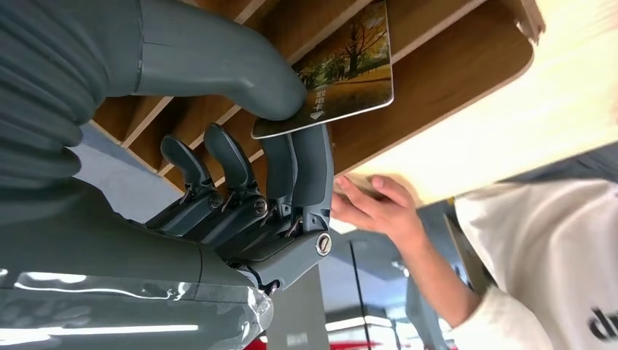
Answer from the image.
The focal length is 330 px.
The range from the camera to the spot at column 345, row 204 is fifty-five centimetres.
